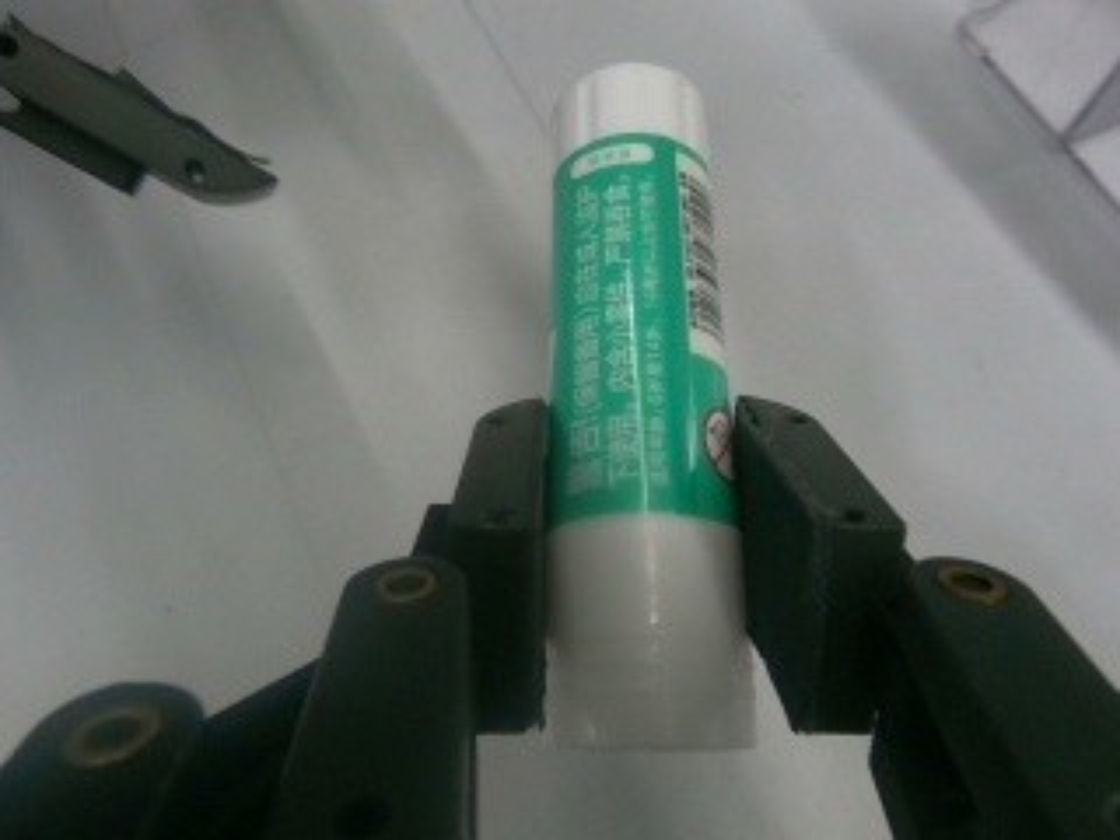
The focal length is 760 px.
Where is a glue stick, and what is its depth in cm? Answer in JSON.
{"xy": [649, 649], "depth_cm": 7.8}
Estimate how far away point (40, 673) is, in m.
0.161
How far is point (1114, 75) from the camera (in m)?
0.178
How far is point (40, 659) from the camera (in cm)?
16.2
